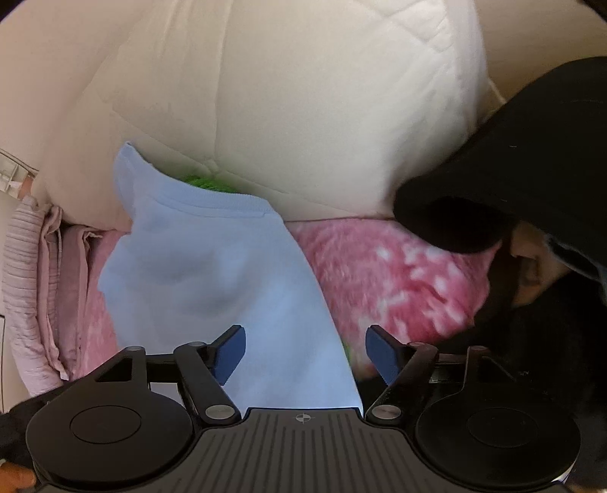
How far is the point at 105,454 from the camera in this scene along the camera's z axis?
3.6 centimetres

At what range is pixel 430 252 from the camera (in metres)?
0.227

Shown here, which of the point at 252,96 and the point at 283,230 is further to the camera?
the point at 283,230

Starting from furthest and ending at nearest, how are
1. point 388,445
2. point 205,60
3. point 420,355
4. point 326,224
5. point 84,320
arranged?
point 84,320
point 326,224
point 205,60
point 420,355
point 388,445

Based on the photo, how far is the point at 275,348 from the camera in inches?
7.13

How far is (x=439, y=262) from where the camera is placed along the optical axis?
222 millimetres

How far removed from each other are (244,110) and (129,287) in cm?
20.1

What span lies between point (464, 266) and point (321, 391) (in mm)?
157

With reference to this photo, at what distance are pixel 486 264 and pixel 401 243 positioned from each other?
7.8 centimetres

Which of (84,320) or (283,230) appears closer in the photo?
(283,230)

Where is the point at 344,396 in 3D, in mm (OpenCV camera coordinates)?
(30, 91, 179)

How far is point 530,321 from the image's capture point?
0.142m

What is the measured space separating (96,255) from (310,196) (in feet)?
2.105

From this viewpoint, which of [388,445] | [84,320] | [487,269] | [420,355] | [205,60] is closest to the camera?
[388,445]

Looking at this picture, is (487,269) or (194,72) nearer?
(194,72)

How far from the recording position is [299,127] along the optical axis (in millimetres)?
197

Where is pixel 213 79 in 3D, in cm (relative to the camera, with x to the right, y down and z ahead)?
(-6.6, -13.8, 17.4)

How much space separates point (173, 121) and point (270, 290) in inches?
6.74

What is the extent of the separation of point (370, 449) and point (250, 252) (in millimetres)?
172

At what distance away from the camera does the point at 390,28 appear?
0.137 m

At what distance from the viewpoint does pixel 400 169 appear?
215mm

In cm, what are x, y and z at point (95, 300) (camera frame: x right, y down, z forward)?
(-49.0, 8.6, 54.7)

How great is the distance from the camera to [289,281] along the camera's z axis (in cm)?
20.4
